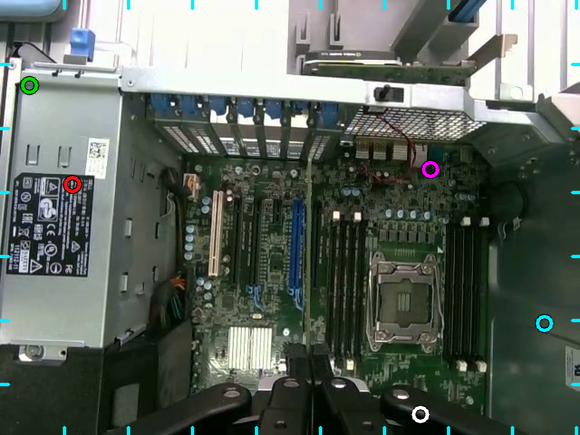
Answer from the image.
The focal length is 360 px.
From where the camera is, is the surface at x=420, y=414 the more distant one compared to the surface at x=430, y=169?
No
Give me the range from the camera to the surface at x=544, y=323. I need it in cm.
29.3
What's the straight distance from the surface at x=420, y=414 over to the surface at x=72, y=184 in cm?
22.9
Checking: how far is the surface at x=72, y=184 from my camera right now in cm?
22.4
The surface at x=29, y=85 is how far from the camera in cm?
22.5
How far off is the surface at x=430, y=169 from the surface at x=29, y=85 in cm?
35.5
